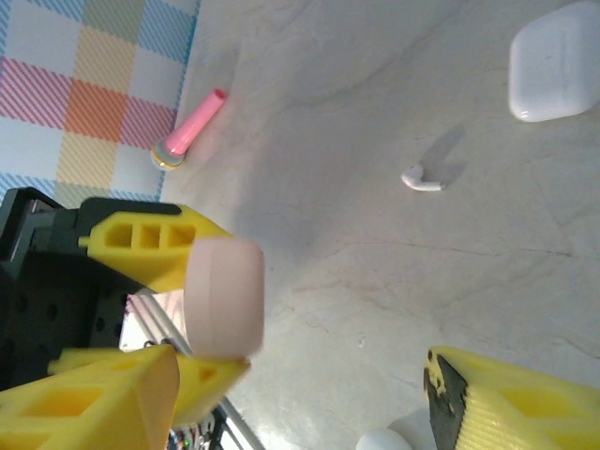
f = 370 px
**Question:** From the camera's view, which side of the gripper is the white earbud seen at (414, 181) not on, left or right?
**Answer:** Left

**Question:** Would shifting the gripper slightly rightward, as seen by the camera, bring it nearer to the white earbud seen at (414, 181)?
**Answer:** Yes

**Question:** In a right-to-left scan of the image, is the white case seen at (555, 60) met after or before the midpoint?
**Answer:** Before

